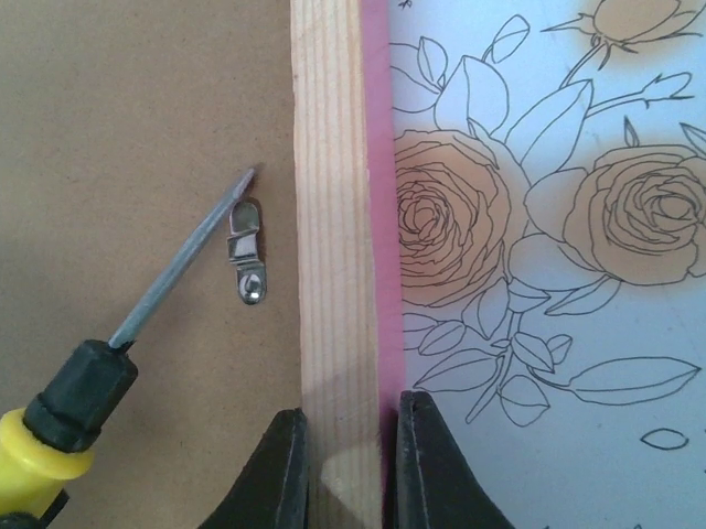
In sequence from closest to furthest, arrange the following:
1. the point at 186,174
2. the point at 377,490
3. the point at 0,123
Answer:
the point at 377,490 < the point at 186,174 < the point at 0,123

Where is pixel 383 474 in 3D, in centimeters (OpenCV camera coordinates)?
(0.5, 3.7, 8.4)

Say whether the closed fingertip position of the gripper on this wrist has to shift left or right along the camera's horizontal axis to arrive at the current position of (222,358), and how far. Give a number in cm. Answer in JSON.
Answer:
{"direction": "left", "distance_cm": 2.7}

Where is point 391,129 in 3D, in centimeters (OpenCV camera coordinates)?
(0.8, -2.9, 10.4)

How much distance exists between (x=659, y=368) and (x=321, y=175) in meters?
0.071

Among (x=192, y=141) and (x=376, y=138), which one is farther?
(x=192, y=141)

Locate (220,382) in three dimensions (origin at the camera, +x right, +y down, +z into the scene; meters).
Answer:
(-0.032, 0.028, 0.111)

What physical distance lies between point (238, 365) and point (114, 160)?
0.067 m

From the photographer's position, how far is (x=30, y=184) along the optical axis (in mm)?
138

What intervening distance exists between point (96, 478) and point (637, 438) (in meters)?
0.130

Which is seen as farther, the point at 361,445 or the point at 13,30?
the point at 13,30

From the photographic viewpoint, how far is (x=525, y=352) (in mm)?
95

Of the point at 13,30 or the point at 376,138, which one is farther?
the point at 13,30

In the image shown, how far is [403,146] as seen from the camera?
0.349 ft

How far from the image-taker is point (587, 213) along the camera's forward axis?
0.305 feet

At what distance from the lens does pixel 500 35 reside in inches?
3.96

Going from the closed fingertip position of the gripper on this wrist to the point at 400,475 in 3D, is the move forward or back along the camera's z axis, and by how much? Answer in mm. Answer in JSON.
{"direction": "back", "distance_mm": 21}

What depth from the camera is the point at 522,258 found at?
0.317 ft

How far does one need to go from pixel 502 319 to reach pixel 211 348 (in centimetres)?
6.7

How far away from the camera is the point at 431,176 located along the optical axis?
0.341 feet

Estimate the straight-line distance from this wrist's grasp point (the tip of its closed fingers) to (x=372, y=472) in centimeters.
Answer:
1.4

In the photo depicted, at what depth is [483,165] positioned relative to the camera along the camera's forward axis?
100 mm

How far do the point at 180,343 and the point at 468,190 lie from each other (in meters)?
0.077

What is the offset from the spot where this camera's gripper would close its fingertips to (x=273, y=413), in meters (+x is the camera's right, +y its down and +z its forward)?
(-0.014, -0.001, 0.012)

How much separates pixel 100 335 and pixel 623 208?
12.7 cm

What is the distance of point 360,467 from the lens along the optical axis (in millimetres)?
84

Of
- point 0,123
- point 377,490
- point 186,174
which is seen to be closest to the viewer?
point 377,490
